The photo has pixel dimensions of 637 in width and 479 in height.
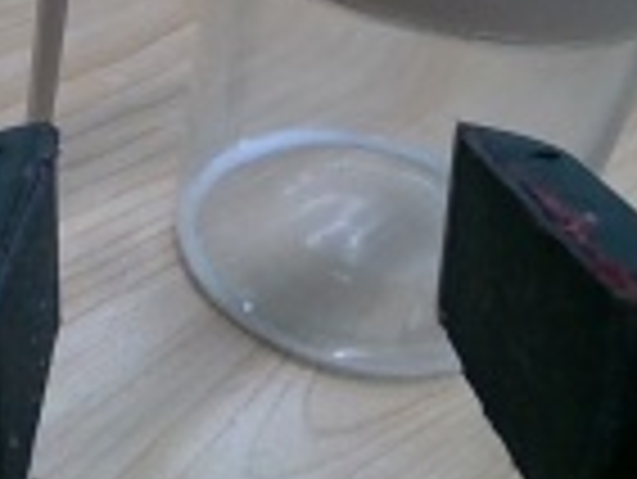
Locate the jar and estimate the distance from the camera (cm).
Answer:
(431,47), 14.3 cm

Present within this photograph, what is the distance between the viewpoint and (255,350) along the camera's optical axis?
0.19m

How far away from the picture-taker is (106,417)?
0.17 meters

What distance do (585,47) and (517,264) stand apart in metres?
0.07

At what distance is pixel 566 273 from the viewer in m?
0.08

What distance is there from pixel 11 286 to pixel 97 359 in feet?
0.35

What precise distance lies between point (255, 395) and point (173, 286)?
3.0 cm

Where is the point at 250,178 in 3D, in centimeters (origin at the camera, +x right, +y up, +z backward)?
(-1.2, 1.1, -17.2)

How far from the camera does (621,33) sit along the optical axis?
147 mm

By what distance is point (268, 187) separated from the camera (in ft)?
0.56

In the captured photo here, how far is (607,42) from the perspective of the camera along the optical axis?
0.15 metres

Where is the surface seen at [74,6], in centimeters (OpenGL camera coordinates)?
(-7.0, 6.7, -27.0)

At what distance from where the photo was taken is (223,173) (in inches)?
6.97

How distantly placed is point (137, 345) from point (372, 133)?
63mm

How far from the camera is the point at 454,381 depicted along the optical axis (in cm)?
19.5
